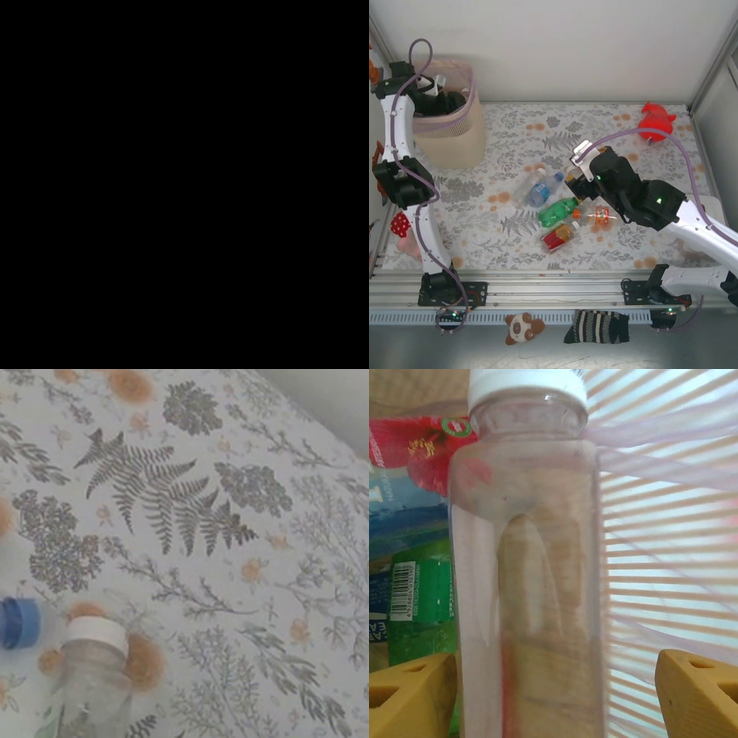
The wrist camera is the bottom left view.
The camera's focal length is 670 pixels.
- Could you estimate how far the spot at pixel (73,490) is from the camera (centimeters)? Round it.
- 50 centimeters
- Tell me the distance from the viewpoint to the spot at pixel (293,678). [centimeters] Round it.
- 50 centimeters
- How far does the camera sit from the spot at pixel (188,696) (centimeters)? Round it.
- 46 centimeters
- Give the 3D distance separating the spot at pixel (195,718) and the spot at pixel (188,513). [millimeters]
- 164 millimeters
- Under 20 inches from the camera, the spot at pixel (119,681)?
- yes
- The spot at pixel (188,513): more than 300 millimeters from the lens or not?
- yes
